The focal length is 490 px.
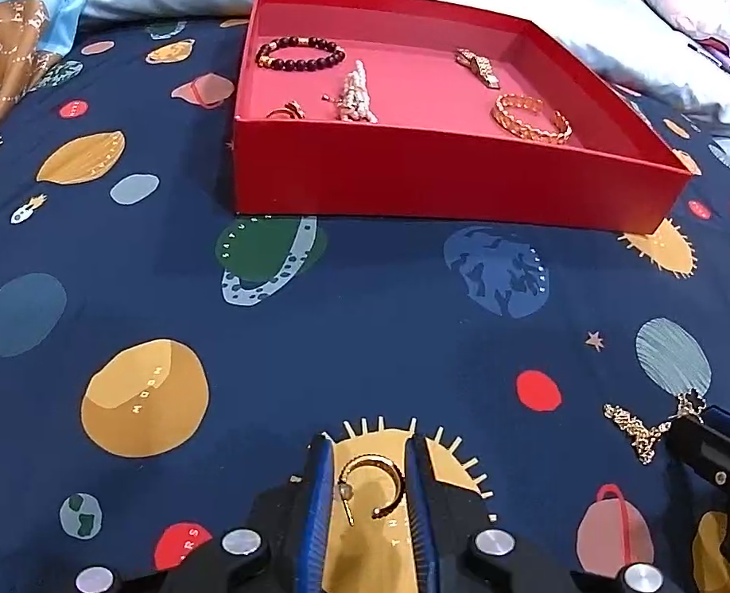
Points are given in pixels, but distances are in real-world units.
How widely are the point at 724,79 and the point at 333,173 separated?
823 millimetres

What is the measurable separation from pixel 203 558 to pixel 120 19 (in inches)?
18.09

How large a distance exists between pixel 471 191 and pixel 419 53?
222mm

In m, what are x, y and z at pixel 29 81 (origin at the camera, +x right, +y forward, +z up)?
(-0.256, 0.284, 0.169)

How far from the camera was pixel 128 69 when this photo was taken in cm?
30.4

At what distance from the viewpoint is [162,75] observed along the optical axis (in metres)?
0.299

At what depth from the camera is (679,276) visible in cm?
24.6

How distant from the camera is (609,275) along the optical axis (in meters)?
0.232

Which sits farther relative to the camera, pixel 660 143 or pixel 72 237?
pixel 660 143

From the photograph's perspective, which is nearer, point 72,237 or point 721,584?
point 721,584

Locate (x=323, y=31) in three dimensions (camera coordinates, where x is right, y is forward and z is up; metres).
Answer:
(-0.034, 0.361, 0.219)

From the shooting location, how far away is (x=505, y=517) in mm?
146

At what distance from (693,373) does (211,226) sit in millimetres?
239

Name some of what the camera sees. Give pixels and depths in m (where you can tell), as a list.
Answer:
- beaded bracelet (300, 52)
- planet-print bedsheet (367, 315): 0.190 m
- gold bangle (530, 118)
- gold hoop earring (374, 486)
- red tray (447, 187): 0.216 m

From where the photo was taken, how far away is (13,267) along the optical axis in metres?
0.175

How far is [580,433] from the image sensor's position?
0.561 feet

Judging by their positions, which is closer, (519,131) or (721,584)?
(721,584)

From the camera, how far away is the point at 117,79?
293 millimetres
